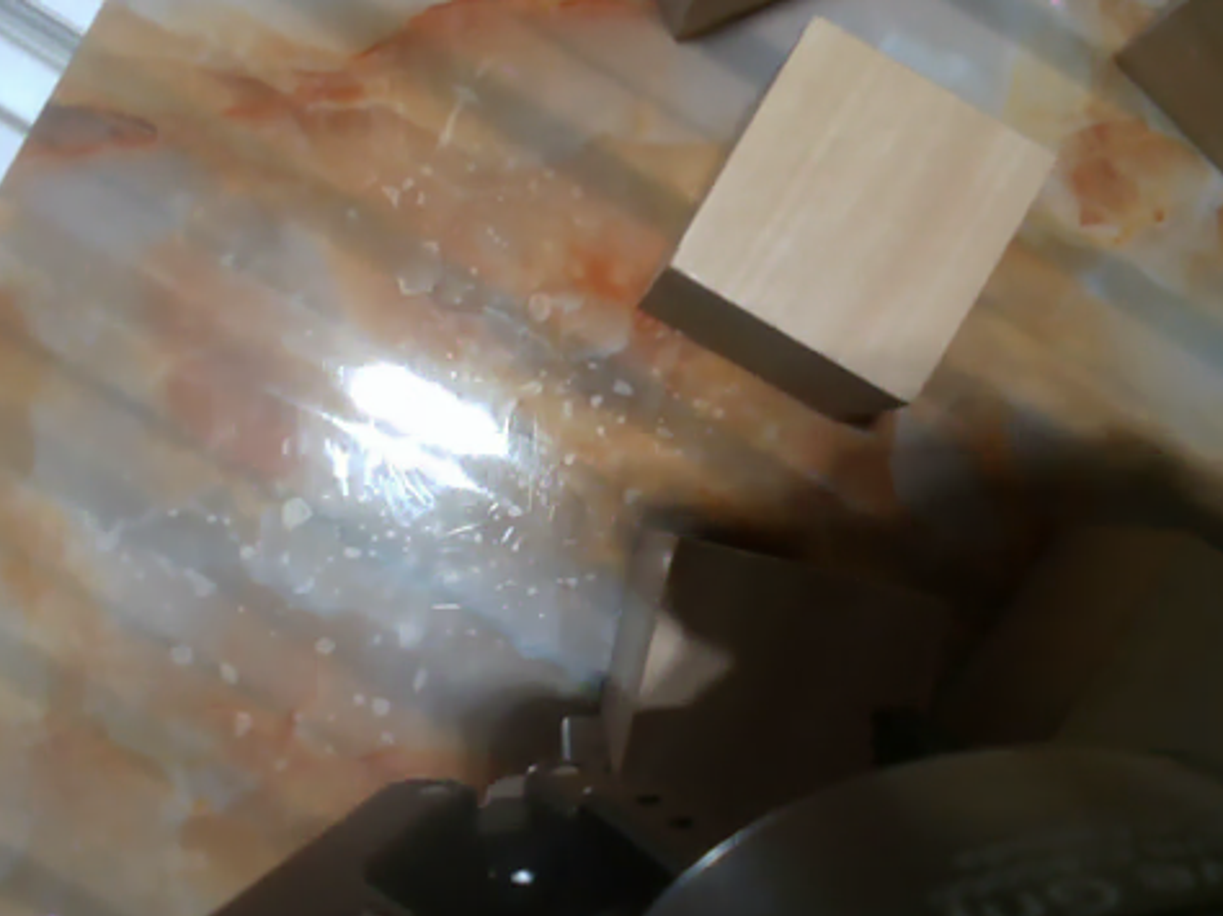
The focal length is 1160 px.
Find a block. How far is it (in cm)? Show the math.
Location: (857, 218)
Endpoints: (763, 378), (934, 86)
Size in pixels = √((934 - 763)² + (378 - 86)²) = 338 px
Actual size ≈ 7.5 cm
Depth = focal length × actual size / size in pixels = 1160 × 7.5 / 338 = 25.7 cm
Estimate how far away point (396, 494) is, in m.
0.30
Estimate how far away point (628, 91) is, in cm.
30.0
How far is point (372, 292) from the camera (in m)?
0.30
